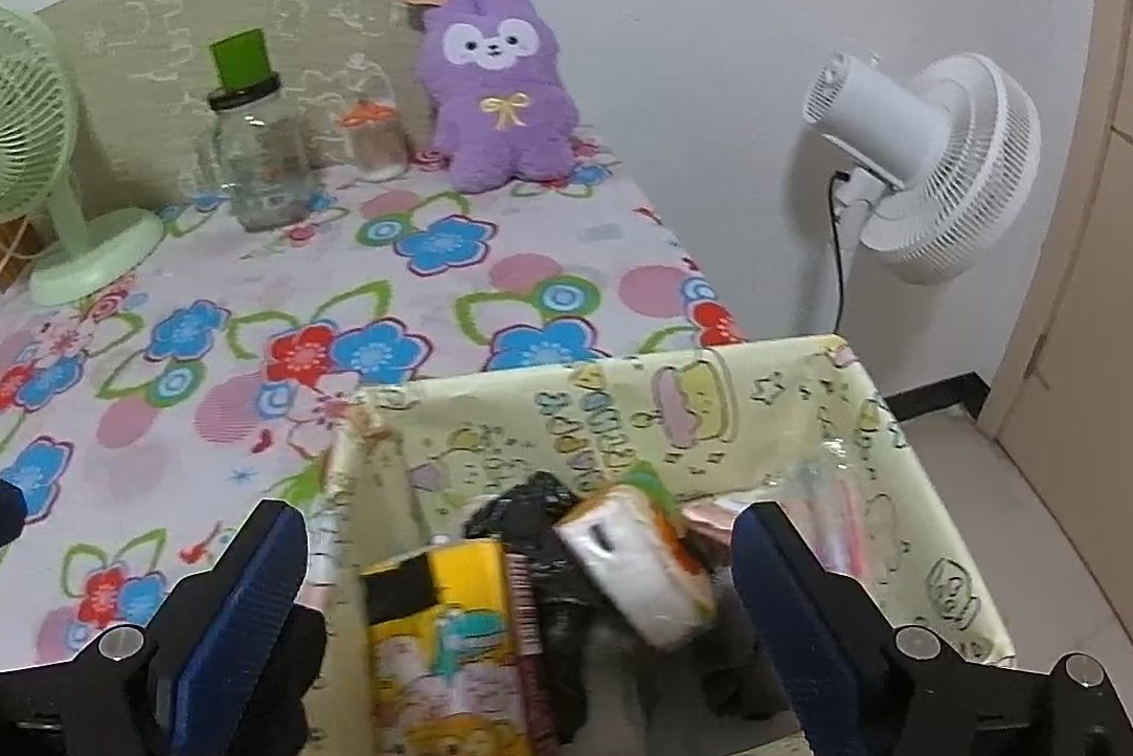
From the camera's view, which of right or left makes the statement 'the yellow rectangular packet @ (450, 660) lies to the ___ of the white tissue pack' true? Left
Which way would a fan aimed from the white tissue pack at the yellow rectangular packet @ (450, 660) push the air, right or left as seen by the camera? Left
